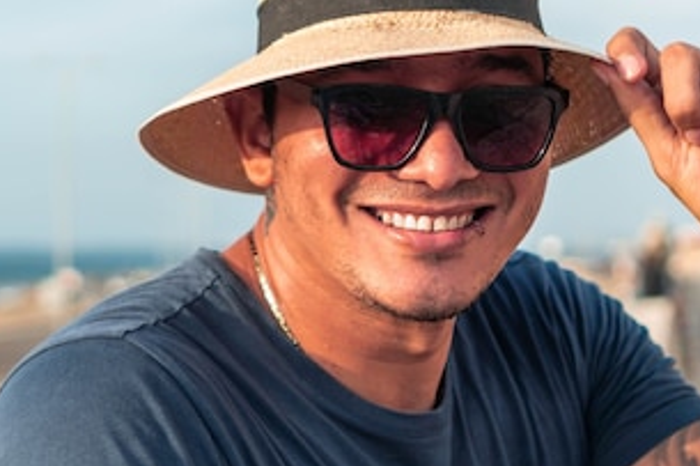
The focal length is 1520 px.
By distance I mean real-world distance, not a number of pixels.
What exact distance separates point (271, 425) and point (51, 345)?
14.1 inches

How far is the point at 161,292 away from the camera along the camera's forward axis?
7.72ft

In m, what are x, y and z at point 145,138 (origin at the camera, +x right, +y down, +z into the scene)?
(-0.40, -0.19, 2.98)

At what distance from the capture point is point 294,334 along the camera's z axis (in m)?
2.47

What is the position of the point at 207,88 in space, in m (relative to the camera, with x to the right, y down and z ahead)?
(-0.24, -0.25, 2.60)

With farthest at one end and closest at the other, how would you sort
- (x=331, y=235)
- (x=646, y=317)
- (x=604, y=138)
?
(x=646, y=317) → (x=604, y=138) → (x=331, y=235)

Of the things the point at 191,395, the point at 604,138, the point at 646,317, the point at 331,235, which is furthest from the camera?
the point at 646,317

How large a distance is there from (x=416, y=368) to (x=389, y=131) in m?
0.39

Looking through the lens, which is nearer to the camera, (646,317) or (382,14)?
(382,14)

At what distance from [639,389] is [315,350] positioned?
2.33 feet

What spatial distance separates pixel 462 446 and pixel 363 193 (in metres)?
0.45

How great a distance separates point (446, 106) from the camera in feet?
8.12

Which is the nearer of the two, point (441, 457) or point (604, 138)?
point (441, 457)

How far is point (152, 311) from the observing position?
7.46ft

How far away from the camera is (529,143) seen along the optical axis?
2518mm

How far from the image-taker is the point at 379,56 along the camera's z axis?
2.33 meters

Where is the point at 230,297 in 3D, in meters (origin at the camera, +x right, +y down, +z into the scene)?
(-0.19, 0.10, 2.42)

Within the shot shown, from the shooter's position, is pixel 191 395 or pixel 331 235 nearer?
pixel 191 395

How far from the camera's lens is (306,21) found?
98.7 inches

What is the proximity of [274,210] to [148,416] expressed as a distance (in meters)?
0.68

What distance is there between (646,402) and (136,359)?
113 centimetres

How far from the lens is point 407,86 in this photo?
248cm

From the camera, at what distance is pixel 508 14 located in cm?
255
